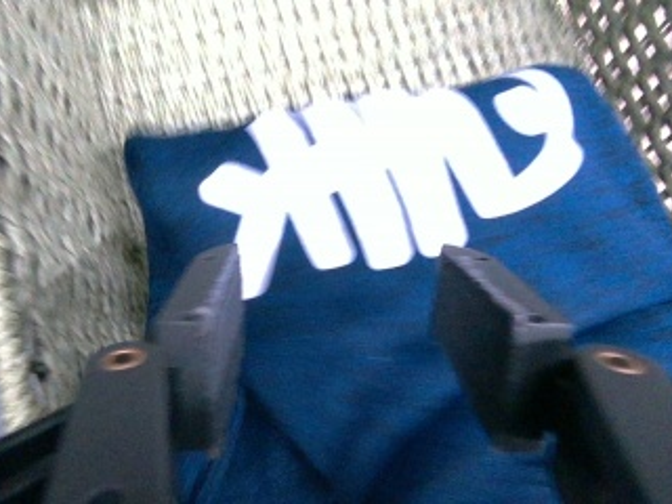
depth from camera for the blue cloth seen at (496, 211)
(in millimetres) Format: JSON
Answer: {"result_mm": 194}
What's the spatial distance between the blue cloth seen at (496, 211) and the surface at (17, 236)? (in millimetres) Format: JSON
Answer: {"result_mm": 169}
Which one's further back, the surface at (576, 458) or the surface at (305, 85)? Format: JSON
Answer: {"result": "surface at (305, 85)"}
I wonder if the surface at (610, 418) is further away from the camera than the surface at (49, 19). Format: JSON
Answer: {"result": false}
How far is it from the surface at (576, 458) over to the surface at (38, 463)? (in millimetres) Format: JSON
Answer: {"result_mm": 75}
